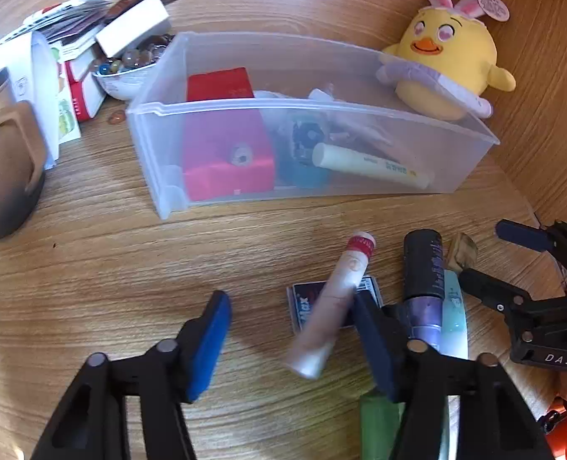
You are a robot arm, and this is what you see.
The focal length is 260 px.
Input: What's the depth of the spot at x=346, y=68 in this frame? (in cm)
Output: 23.4 centimetres
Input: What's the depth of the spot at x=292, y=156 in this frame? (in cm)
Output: 13.6 centimetres
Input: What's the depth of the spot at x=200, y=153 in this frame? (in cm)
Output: 11.9 centimetres
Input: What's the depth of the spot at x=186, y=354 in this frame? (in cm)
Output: 6.9 centimetres
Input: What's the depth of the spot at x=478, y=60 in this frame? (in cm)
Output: 18.9 centimetres
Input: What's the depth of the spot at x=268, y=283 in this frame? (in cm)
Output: 13.5 centimetres
